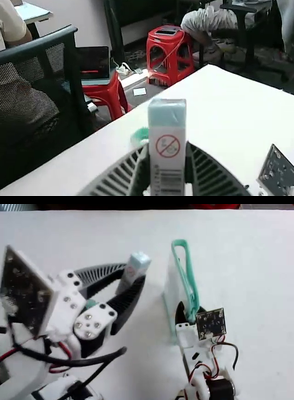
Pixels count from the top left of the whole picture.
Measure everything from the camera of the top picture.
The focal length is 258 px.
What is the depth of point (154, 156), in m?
0.114
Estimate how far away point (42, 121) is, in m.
0.774
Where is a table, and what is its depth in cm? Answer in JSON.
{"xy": [246, 107], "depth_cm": 69.0}
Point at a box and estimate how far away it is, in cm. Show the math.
Pixel: (166, 136)
Edges: (150, 166), (184, 166)
Span in pixels = 184 - 150 = 34 px
True span ≈ 1.5 cm
Depth = focal length · true span / span in pixels = 258 · 1.5 / 34 = 11.4 cm
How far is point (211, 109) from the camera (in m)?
0.697
